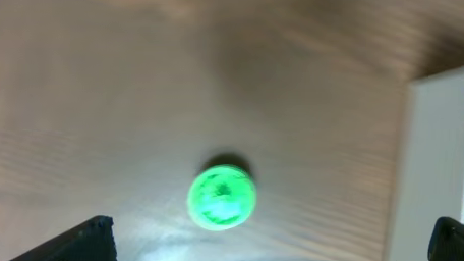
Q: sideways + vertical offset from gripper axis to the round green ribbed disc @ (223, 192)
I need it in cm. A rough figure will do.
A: Aligning the claw with the round green ribbed disc @ (223, 192) in the gripper's own frame takes 4cm left and 10cm down.
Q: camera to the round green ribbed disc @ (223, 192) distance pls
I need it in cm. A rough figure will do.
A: Its depth is about 27cm.
